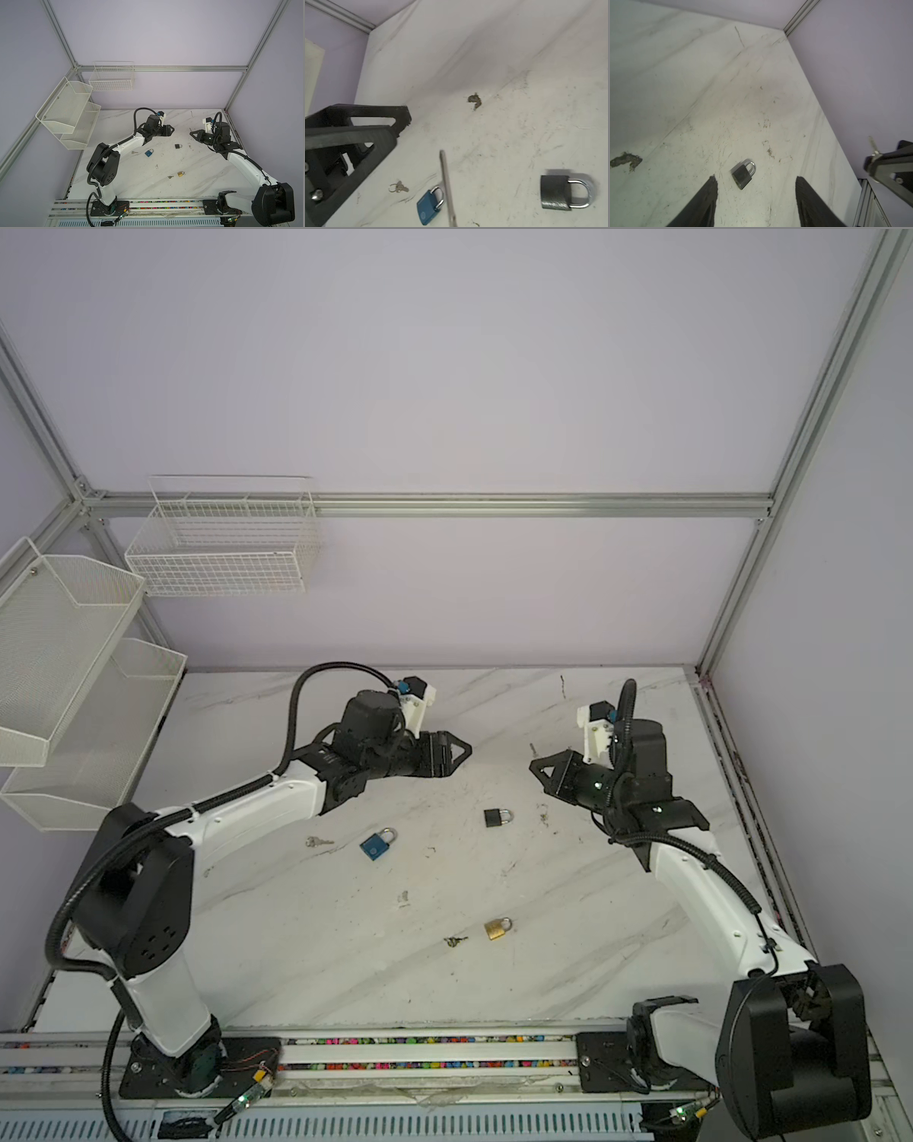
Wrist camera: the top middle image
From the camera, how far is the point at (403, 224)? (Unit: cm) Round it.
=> About 45 centimetres
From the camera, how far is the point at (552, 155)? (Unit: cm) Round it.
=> About 28 centimetres
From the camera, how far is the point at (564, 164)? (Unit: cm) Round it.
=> About 27 centimetres
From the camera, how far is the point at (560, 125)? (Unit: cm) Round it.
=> About 28 centimetres
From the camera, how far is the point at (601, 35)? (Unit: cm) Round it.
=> About 27 centimetres
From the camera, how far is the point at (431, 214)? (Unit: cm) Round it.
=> About 39 centimetres
